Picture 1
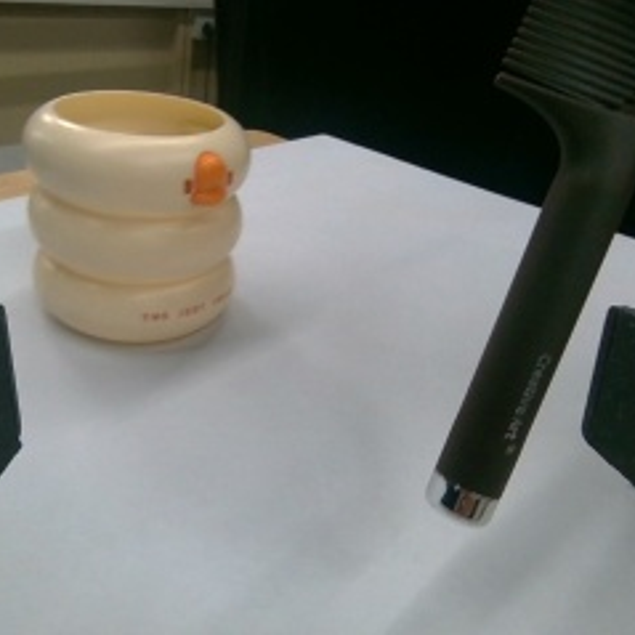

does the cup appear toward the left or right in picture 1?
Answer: Left
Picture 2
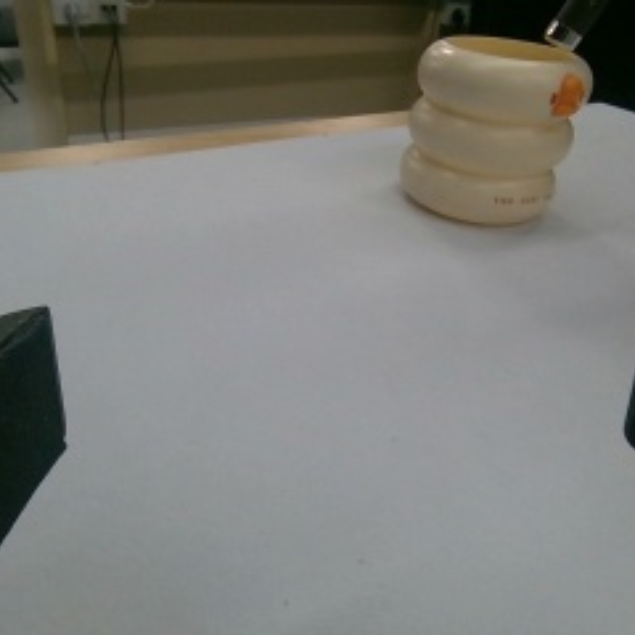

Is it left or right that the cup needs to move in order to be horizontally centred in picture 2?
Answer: Left
